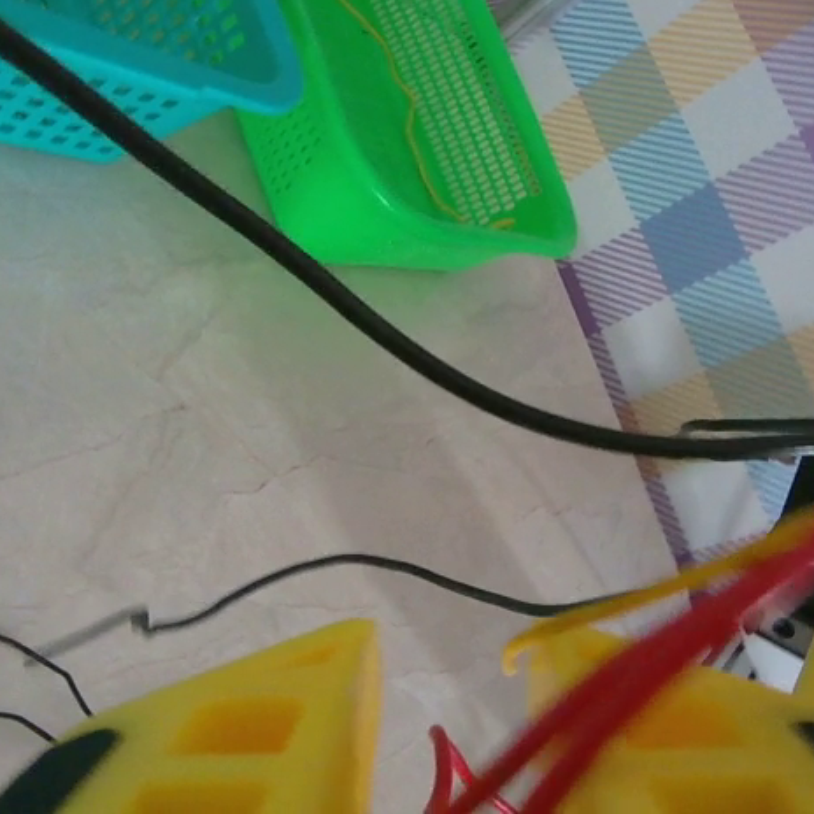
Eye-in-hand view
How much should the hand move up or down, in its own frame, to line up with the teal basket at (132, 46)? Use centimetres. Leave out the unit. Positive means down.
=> -7.7
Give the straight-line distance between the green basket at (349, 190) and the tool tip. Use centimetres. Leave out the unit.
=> 30.4
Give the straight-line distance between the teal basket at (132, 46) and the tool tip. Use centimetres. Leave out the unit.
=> 24.0
